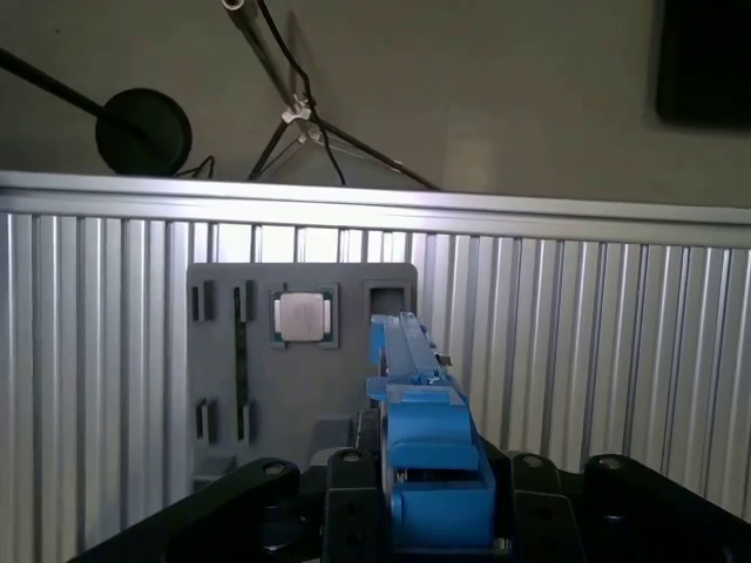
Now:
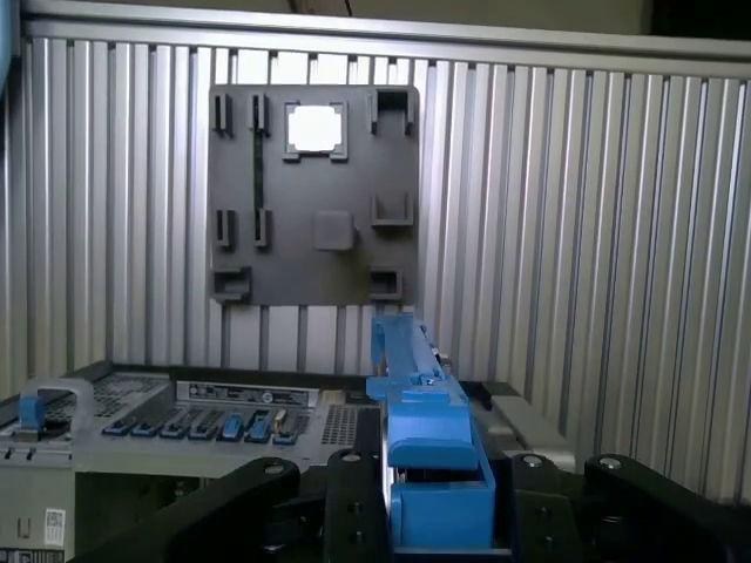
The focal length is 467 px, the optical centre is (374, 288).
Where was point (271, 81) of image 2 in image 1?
[255, 259]
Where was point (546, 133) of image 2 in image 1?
[555, 307]
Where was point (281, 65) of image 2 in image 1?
[265, 239]
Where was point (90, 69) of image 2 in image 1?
[58, 245]
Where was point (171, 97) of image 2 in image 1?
[146, 275]
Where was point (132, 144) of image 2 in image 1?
[103, 326]
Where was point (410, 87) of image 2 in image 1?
[406, 272]
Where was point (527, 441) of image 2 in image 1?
out of view
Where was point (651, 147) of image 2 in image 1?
[669, 322]
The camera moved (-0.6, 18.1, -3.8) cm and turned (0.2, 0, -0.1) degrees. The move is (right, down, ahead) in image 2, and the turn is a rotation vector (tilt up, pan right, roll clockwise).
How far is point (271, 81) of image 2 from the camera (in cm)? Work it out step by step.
In image 1: (255, 259)
Lens distortion: small
Without the rotation = (255, 259) rotated by (-0.2, 0, 0.1) degrees = (255, 260)
Parallax in y = 260 - 81 = 179 px
Pixels from centre = 260 - 288 = -28 px
Depth = (focal length * move down - pixels from centre * move ahead) / parallax = (467 * 18.1 - (-28) * (-3.8)) / 179 = (8452.7 - 106.4) / 179 = 8346.3 / 179 = 46.6 cm
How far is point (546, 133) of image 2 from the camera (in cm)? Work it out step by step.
In image 1: (555, 307)
Lens distortion: small
Without the rotation = (555, 307) rotated by (-0.2, 0, 0.1) degrees = (555, 309)
Parallax in y = 309 - 133 = 176 px
Pixels from centre = 309 - 288 = 21 px
Depth = (focal length * move down - pixels from centre * move ahead) / parallax = (467 * 18.1 - 21 * (-3.8)) / 176 = (8452.7 - (-79.8)) / 176 = 8532.5 / 176 = 48.5 cm
